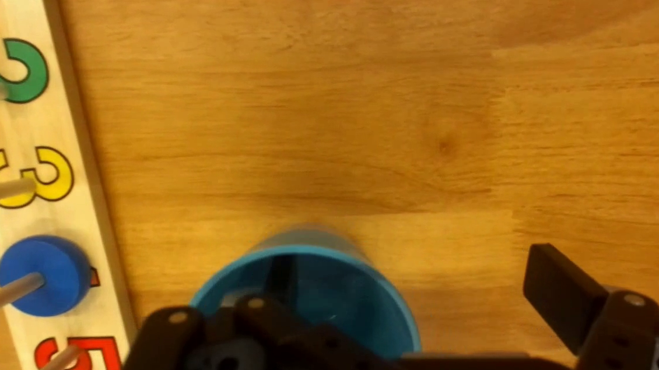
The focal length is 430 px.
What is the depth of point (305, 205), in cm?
20.6
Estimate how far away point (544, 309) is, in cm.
14.9
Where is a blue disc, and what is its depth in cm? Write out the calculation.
Pixel: (48, 255)
Edges: (44, 235), (44, 316)
Apparent size = 316 - 235 = 81 px
Actual size ≈ 3.8 cm
Distance from the camera = focal length * actual size / apparent size = 430 * 3.8 / 81 = 20.2 cm
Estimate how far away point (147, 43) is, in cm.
19.1
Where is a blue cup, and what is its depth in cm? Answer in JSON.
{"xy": [349, 298], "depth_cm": 21.0}
